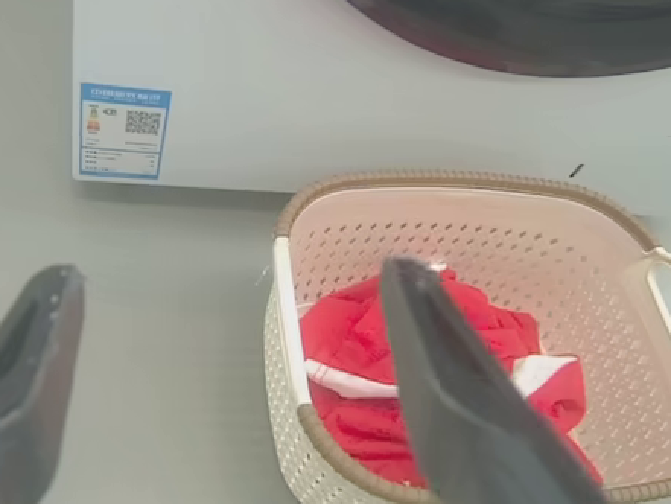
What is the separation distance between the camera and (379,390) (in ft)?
1.726

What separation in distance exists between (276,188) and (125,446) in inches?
9.88

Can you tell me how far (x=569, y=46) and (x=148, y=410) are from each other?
38.2 cm

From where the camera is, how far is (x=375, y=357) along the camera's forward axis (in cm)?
54.7

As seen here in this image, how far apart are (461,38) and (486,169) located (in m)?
0.202

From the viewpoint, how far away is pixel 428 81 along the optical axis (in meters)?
0.559

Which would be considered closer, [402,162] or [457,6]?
[457,6]

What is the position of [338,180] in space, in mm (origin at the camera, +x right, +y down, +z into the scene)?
(3, -49, 519)

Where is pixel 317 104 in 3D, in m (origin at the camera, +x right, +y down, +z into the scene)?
(-0.013, -0.111, 0.563)

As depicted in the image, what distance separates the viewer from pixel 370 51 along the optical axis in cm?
52.7

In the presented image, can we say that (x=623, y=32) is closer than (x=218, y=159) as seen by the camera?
Yes

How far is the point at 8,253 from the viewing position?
583 millimetres

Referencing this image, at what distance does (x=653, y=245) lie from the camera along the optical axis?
22.14 inches

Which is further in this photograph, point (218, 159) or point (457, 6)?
point (218, 159)

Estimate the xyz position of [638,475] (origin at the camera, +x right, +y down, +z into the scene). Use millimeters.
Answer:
(203, 151, 529)

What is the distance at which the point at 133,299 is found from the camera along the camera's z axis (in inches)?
23.27

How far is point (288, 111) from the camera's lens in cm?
56.8

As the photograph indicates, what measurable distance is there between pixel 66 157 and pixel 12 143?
0.050 meters

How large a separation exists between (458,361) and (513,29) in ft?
1.410

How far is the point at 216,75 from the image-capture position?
20.68 inches

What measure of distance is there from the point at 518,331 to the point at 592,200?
127 millimetres
